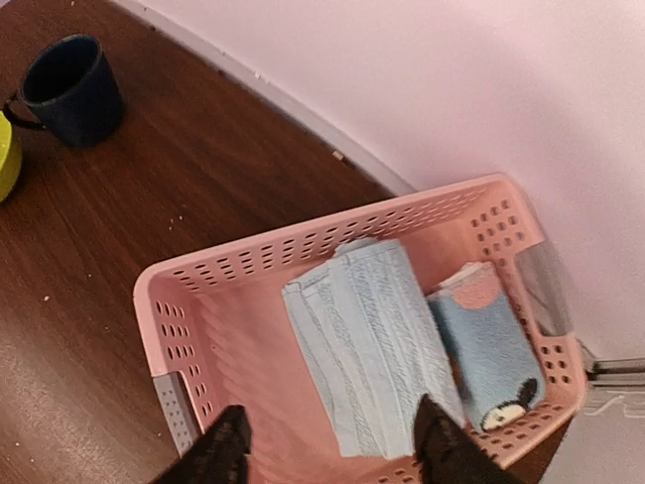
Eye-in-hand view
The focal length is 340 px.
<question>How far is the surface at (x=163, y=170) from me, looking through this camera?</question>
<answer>Looks like 12.2 inches.</answer>
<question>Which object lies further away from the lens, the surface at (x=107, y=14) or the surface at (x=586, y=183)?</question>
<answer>the surface at (x=107, y=14)</answer>
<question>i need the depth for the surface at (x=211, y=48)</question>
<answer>Maybe 14.1 inches.</answer>
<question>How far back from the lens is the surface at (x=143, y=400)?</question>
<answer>9.5 inches, roughly.</answer>
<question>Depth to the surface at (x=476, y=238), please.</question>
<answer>The depth is 12.7 inches.</answer>
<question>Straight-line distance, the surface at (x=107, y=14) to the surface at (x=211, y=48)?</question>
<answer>The distance is about 9.0 inches.</answer>
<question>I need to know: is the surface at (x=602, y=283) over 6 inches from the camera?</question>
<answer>Yep</answer>
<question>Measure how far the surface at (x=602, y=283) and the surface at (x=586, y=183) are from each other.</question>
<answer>roughly 4.8 inches</answer>
